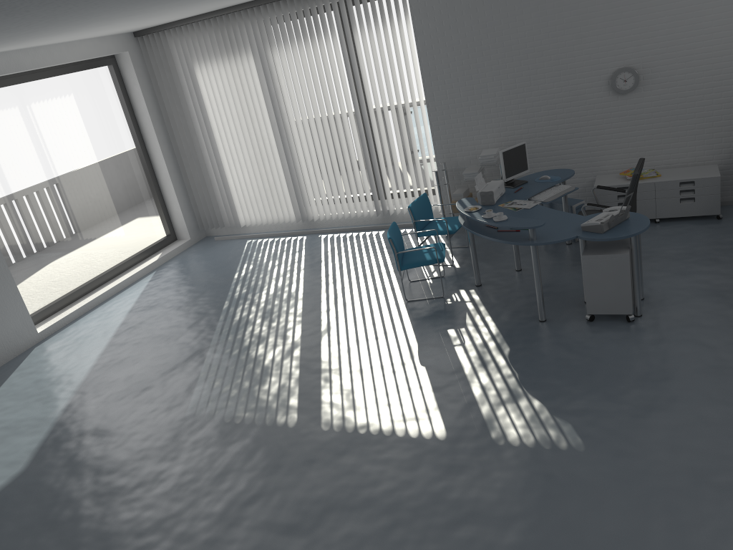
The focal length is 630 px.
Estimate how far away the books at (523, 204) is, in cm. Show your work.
Endpoints: (500, 205), (538, 204)
Actual size: about 36.9 cm
Size in pixels = sqrt((538 - 500)^2 + (205 - 204)^2) = 38 px
Distance from the camera = focal length * actual size / size in pixels = 630 * 36.9 / 38 = 611.8 cm
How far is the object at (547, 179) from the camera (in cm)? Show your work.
Endpoints: (534, 179), (561, 179)
Actual size: about 27.9 cm
Size in pixels = 561 - 534 = 27 px
Distance from the camera = focal length * actual size / size in pixels = 630 * 27.9 / 27 = 651.0 cm
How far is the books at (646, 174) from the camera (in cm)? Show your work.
Endpoints: (626, 174), (660, 173)
Actual size: about 36.9 cm
Size in pixels = sqrt((660 - 626)^2 + (174 - 173)^2) = 34 px
Distance from the camera = focal length * actual size / size in pixels = 630 * 36.9 / 34 = 683.7 cm
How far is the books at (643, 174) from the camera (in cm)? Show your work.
Endpoints: (619, 173), (659, 173)
Actual size: about 44.3 cm
Size in pixels = 659 - 619 = 40 px
Distance from the camera = focal length * actual size / size in pixels = 630 * 44.3 / 40 = 697.7 cm
